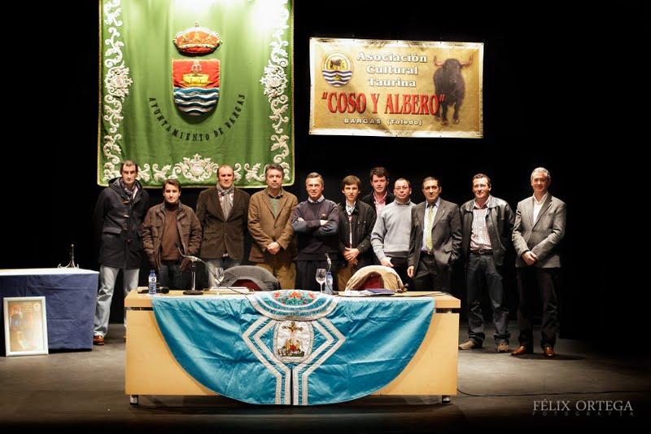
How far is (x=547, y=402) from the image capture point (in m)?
4.69

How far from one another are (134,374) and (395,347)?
1.50 m

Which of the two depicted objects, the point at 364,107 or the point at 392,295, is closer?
the point at 392,295

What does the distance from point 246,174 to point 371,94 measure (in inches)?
57.9

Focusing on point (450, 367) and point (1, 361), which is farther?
point (1, 361)

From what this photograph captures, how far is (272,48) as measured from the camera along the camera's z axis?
7676 millimetres

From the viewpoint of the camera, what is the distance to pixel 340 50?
307 inches

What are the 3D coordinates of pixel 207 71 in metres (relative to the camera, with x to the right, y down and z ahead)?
(-1.15, -1.42, 7.67)

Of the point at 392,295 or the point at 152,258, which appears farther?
the point at 152,258

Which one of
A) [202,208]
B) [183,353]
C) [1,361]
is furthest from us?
[202,208]

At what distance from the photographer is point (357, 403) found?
4.65 m

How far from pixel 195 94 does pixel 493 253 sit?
3236 millimetres

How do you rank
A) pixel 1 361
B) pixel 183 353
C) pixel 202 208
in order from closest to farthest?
pixel 183 353
pixel 1 361
pixel 202 208

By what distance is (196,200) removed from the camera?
26.2 ft

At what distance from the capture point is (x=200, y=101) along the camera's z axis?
7668 millimetres

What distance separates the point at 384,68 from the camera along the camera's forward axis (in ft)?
25.7

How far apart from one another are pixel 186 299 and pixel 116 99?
3685 mm

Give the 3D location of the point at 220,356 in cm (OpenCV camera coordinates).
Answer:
(-60, 80, 451)

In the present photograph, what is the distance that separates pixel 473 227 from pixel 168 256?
271cm

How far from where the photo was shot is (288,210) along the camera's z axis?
7074mm

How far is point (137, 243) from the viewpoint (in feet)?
23.5

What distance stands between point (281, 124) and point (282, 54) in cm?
69

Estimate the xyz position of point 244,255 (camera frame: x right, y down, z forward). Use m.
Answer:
(-0.83, 0.39, 8.10)
